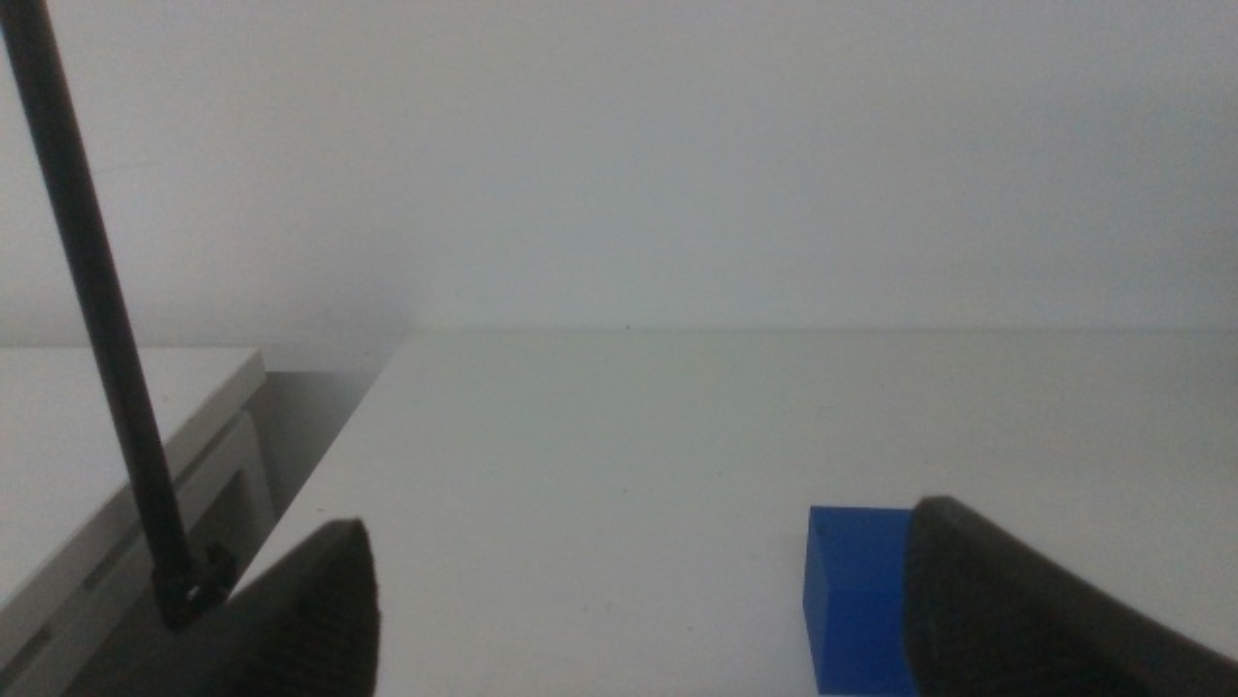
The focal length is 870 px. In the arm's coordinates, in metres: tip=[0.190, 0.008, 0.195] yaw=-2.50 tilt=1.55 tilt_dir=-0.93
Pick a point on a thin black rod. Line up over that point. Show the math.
Thin black rod: at (109, 337)
Going straight down, the gripper lands: below the picture
Error right in the picture ≈ -0.259 m
Error up in the picture ≈ 0.313 m
Picture right, in the arm's axes = (cos(yaw), sin(yaw)) = (cos(-2.50), sin(-2.50)) = (-0.801, -0.598)
Picture up, in the arm's axes = (-sin(yaw), cos(yaw)) = (0.598, -0.801)
Move = error right * picture right + error up * picture up = -0.259 * (-0.801, -0.598) + 0.313 * (0.598, -0.801) = (0.395, -0.096) m
Target = tip + move = (0.190, 0.008) + (0.395, -0.096) = (0.585, -0.088) m
Length of the move = sqrt(0.395^2 + (-0.096)^2) = 0.406 m
Lined up to begin with (within 0.02 m)? 0.406 >= 0.02, so no
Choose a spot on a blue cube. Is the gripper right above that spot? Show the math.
Blue cube: at (857, 535)
Going straight down, the gripper lands: below the picture
Error right in the picture ≈ 0.084 m
Error up in the picture ≈ 0.179 m
Picture right, in the arm's axes = (cos(yaw), sin(yaw)) = (cos(-2.50), sin(-2.50)) = (-0.801, -0.598)
Picture up, in the arm's axes = (-sin(yaw), cos(yaw)) = (0.598, -0.801)
Move = error right * picture right + error up * picture up = 0.084 * (-0.801, -0.598) + 0.179 * (0.598, -0.801) = (0.040, -0.194) m
Target = tip + move = (0.190, 0.008) + (0.040, -0.194) = (0.230, -0.186) m
Length of the move = sqrt(0.040^2 + (-0.194)^2) = 0.198 m
Lined up (within 0.02 m)? 0.198 >= 0.02, so no
